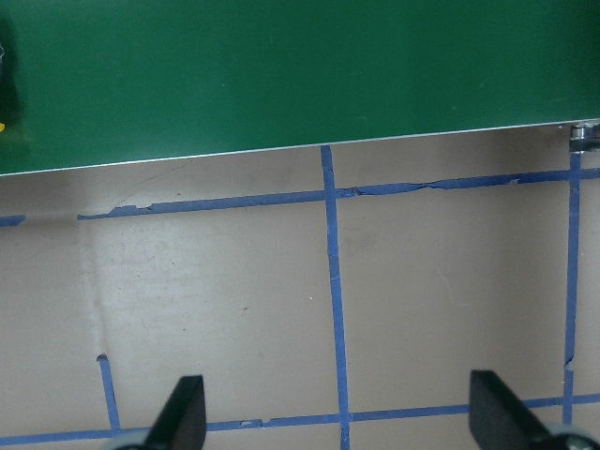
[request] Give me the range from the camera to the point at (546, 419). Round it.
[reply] 47cm
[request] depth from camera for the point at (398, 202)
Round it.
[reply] 43cm
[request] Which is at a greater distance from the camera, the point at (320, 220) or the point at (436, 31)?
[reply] the point at (320, 220)
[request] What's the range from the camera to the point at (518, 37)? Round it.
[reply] 33cm
